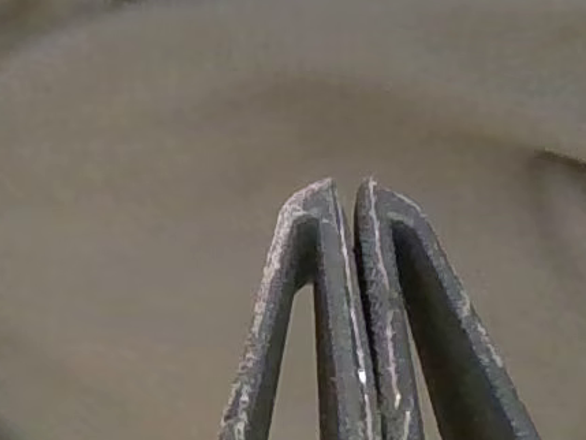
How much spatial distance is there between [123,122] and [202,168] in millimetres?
22

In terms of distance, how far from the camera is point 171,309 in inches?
8.61

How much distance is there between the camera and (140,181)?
0.213m

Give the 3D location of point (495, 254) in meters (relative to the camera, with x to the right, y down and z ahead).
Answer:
(0.045, 0.008, 0.199)

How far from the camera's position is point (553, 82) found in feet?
0.610

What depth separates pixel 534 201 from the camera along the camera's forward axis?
0.196 metres

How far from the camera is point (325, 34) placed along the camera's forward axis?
19.1cm

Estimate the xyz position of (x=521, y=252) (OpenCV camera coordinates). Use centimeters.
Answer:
(5.0, 0.7, 19.7)

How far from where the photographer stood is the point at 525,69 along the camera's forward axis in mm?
186

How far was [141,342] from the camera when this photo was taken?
0.221 metres

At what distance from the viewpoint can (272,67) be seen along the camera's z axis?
0.195 meters

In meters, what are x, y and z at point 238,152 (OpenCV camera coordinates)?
(-0.013, -0.016, 0.207)

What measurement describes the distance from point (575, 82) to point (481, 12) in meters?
0.025

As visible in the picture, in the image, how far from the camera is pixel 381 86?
191 mm
